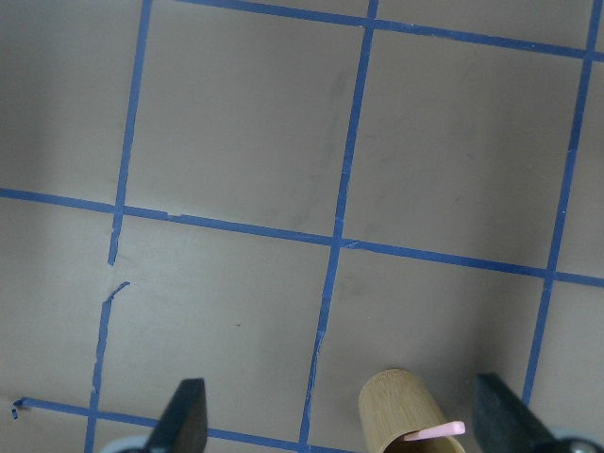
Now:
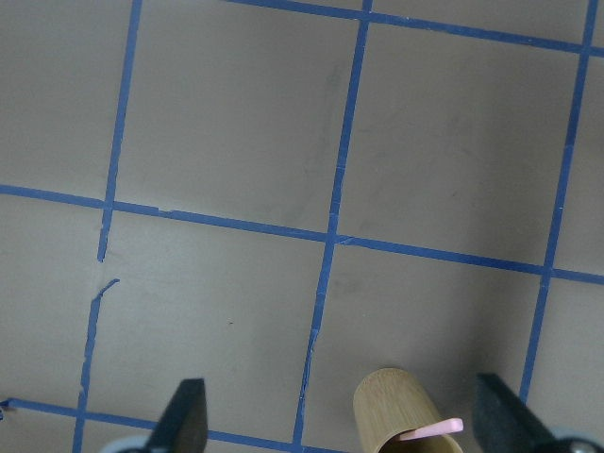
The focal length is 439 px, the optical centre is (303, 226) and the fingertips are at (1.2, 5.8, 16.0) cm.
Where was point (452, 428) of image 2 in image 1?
[455, 430]
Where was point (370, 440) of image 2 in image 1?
[375, 440]
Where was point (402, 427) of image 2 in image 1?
[406, 428]
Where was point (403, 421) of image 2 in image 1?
[407, 422]
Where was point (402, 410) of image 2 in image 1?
[406, 411]
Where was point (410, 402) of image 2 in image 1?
[414, 403]
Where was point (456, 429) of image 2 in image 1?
[458, 432]
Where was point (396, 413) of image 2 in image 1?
[401, 414]
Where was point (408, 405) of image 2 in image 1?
[412, 406]
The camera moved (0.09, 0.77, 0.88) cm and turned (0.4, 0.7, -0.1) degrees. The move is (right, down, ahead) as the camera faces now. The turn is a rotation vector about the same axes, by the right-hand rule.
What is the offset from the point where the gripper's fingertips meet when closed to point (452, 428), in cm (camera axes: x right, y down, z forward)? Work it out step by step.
In image 1: (455, 430)
Lens distortion: small
Without the rotation = (455, 430) rotated by (-0.4, -0.7, 0.1) degrees = (449, 433)
Parallax in y = 433 - 428 = 5 px, too small to triangulate
Depth by eye ~ 27.7 cm
Right of the camera = (x - centre x) * depth / focal length = (452 - 303) * 27.7 / 439 = 9.4 cm
Down from the camera = (y - centre y) * depth / focal length = (428 - 226) * 27.7 / 439 = 12.7 cm
From the fingertips = (right, down, depth) - fingertips = (9.4, 12.7, 27.7) - (1.2, 5.8, 16.0) = (8.2, 6.9, 11.7) cm
Would closing now pinch that exact spot? no
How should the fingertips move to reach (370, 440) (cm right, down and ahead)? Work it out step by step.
In image 1: (375, 440)
Lens distortion: small
Without the rotation = (375, 440) rotated by (-0.4, -0.7, 0.1) degrees = (369, 444)
Parallax in y = 444 - 440 = 4 px, too small to triangulate
Depth by eye ~ 37.5 cm
Right of the camera = (x - centre x) * depth / focal length = (370 - 303) * 37.5 / 439 = 5.7 cm
Down from the camera = (y - centre y) * depth / focal length = (440 - 226) * 37.5 / 439 = 18.3 cm
From the fingertips = (right, down, depth) - fingertips = (5.7, 18.3, 37.5) - (1.2, 5.8, 16.0) = (4.5, 12.5, 21.5) cm
Would closing now pinch that exact spot? no
